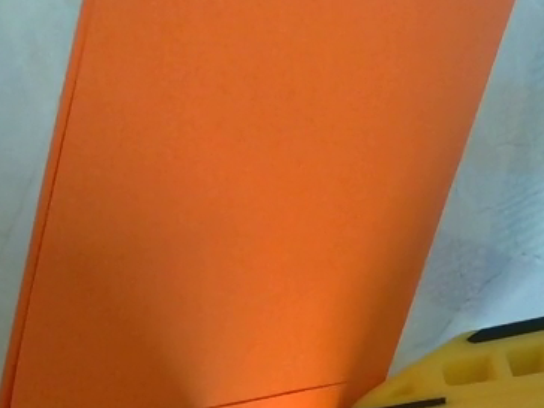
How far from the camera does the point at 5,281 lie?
0.057m

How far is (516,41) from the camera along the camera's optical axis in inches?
5.61

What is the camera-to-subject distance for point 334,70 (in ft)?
0.301

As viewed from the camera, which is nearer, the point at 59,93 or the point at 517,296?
the point at 59,93

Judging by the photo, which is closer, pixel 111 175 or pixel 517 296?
pixel 111 175

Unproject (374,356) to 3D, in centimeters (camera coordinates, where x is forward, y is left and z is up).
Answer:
(13.0, -2.2, -3.4)

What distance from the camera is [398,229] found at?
12.3 cm

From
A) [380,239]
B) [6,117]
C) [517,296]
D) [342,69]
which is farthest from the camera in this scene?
[517,296]

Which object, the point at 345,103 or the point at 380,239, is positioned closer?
the point at 345,103

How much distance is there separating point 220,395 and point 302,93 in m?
0.048

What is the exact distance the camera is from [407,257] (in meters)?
0.129

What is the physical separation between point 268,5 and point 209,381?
54 mm

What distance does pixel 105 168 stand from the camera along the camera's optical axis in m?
0.063

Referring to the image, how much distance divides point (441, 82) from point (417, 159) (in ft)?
0.049

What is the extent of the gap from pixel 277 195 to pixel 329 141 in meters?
0.014

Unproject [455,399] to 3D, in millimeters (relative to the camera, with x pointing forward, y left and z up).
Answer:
(120, -37, -40)

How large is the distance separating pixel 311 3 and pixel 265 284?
0.135 feet

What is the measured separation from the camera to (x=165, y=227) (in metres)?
0.073

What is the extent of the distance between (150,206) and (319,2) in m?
0.038

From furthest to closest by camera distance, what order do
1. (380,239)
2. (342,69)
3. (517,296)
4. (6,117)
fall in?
(517,296) > (380,239) > (342,69) > (6,117)

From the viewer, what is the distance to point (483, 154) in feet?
0.480

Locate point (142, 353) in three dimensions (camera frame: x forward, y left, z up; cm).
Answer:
(7.5, 1.7, -2.0)

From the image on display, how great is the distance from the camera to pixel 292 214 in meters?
0.093
